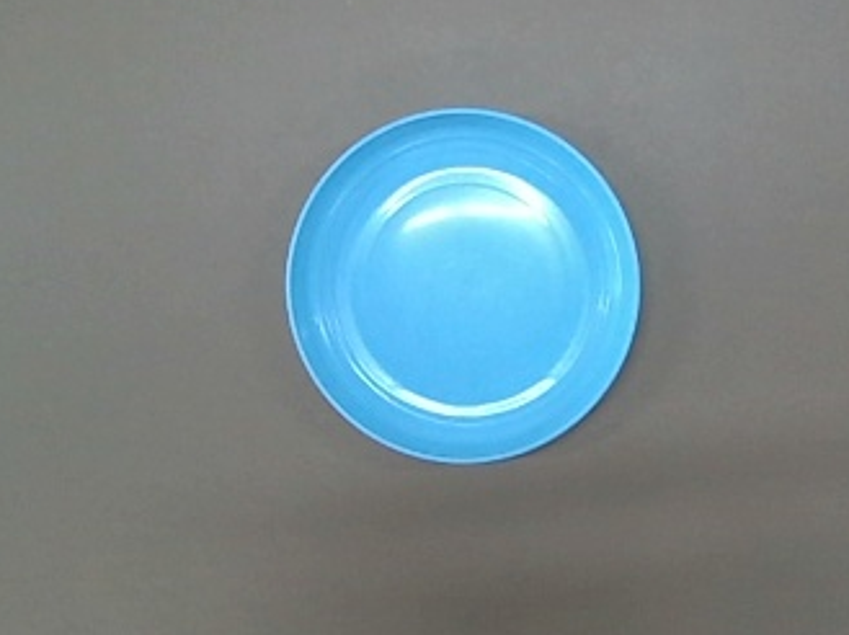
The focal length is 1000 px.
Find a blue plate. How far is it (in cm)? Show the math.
Pixel: (465, 285)
Edges: (285, 286), (641, 286)
Size in pixels = 641 - 285 = 356 px
Physical size: about 20.0 cm
Depth = focal length * physical size / size in pixels = 1000 * 20.0 / 356 = 56.2 cm
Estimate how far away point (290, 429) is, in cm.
59.1
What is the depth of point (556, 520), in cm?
58.9
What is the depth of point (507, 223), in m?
0.57
